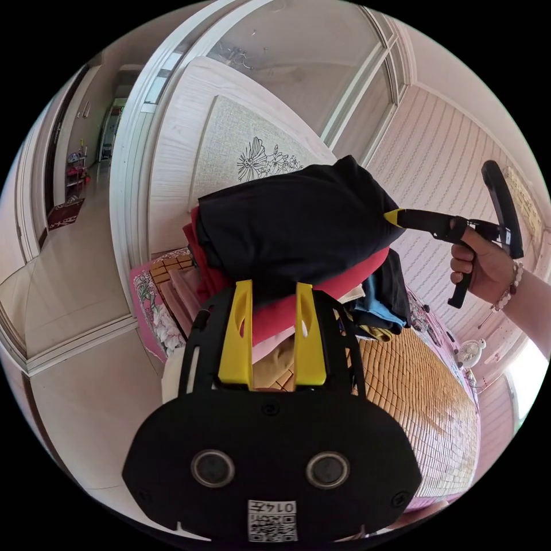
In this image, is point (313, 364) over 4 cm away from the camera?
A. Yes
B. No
A
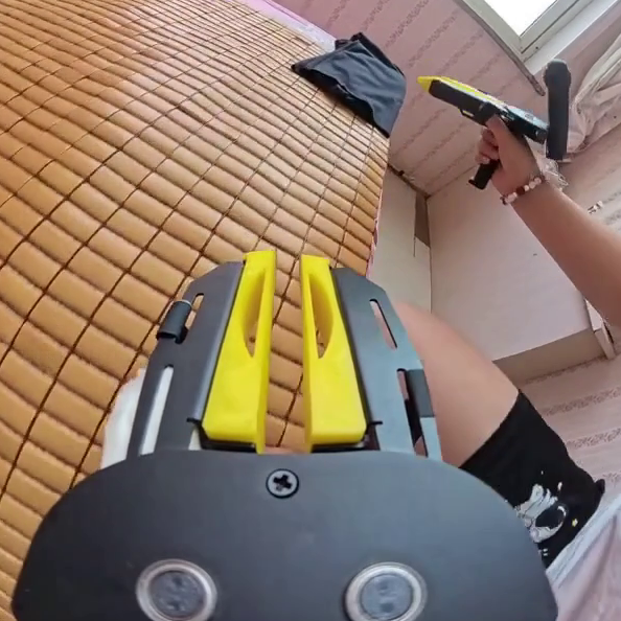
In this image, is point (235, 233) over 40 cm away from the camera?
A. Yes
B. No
B
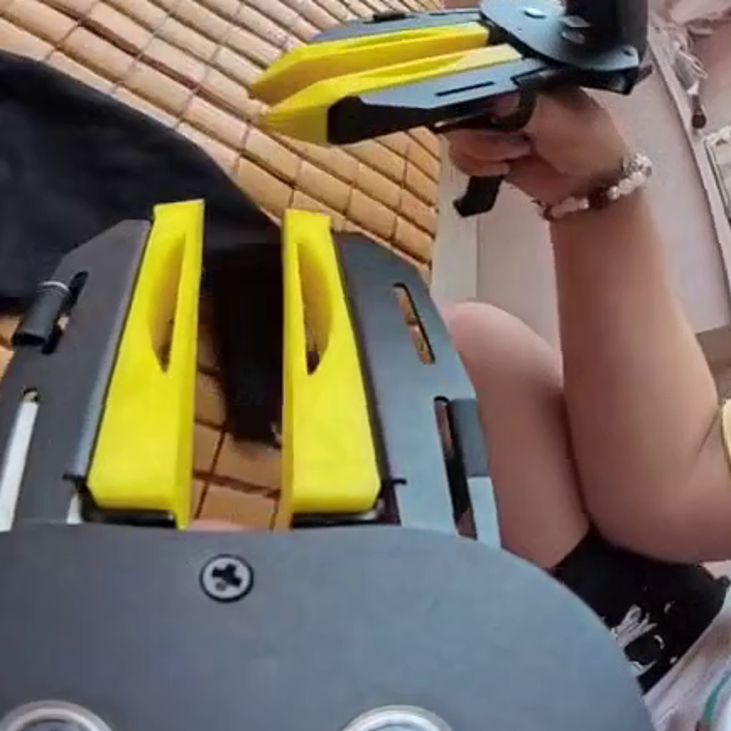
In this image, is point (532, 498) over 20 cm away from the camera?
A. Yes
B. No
A
